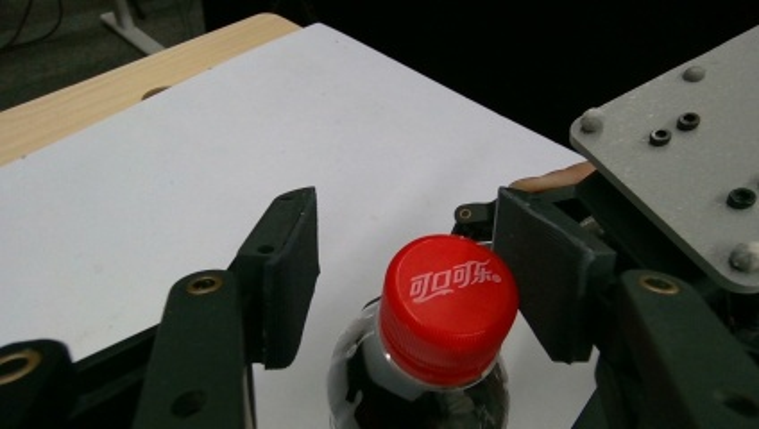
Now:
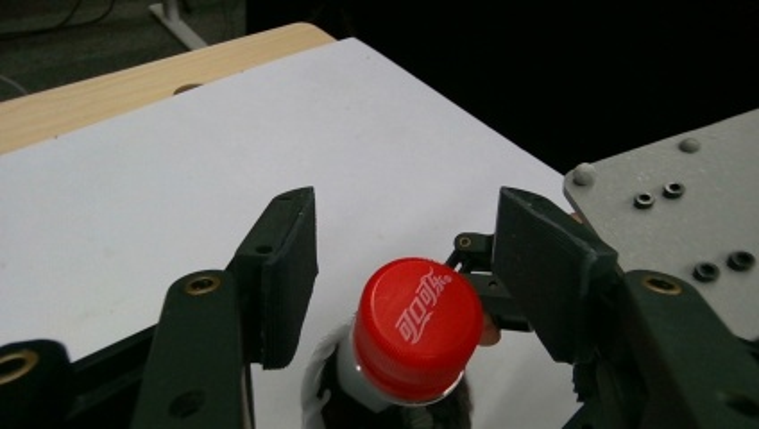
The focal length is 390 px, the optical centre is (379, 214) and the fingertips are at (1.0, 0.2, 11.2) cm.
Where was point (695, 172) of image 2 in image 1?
[706, 100]
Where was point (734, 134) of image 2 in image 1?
[737, 56]
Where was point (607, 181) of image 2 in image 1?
[617, 123]
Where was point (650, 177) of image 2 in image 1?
[660, 112]
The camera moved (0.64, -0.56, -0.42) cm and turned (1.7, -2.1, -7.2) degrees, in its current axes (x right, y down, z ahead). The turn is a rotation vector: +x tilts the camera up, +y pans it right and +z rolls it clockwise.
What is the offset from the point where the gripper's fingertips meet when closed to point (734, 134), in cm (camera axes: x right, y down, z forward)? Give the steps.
Same point in image 1: (737, 56)
Lens distortion: small
With the camera's turn undone = (737, 56) rotated by (-1.7, 2.1, 7.2) degrees = (777, 112)
Parallax in x = 777 − 734 = 43 px
Pixels from centre = 777 − 379 = 398 px
Depth = (focal length × move right − pixels from centre × move ahead) / parallax = (390 × 0.64 − 398 × (-0.42)) / 43 = (249.6 − (-167.16)) / 43 = 416.76 / 43 = 9.7 cm
Right of the camera = (x − centre x) × depth / focal length = (734 − 379) × 9.7 / 390 = 8.8 cm
Down from the camera = (y − centre y) × depth / focal length = (134 − 214) × 9.7 / 390 = -2.0 cm
From the fingertips = (right, down, depth) − fingertips = (8.8, -2.0, 9.7) − (1.0, 0.2, 11.2) = (7.8, -2.2, -1.5) cm
Between the fingers? no
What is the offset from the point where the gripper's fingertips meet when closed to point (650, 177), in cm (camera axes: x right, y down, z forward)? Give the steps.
Same point in image 1: (660, 112)
Lens distortion: small
With the camera's turn undone = (660, 112) rotated by (-1.7, 2.1, 7.2) degrees = (691, 159)
Parallax in x = 691 − 650 = 41 px
Pixels from centre = 691 − 379 = 312 px
Depth = (focal length × move right − pixels from centre × move ahead) / parallax = (390 × 0.64 − 312 × (-0.42)) / 41 = (249.6 − (-131.04)) / 41 = 380.64 / 41 = 9.3 cm
Right of the camera = (x − centre x) × depth / focal length = (650 − 379) × 9.3 / 390 = 6.5 cm
Down from the camera = (y − centre y) × depth / focal length = (177 − 214) × 9.3 / 390 = -0.9 cm
From the fingertips = (right, down, depth) − fingertips = (6.5, -0.9, 9.3) − (1.0, 0.2, 11.2) = (5.5, -1.1, -1.9) cm
Between the fingers? no
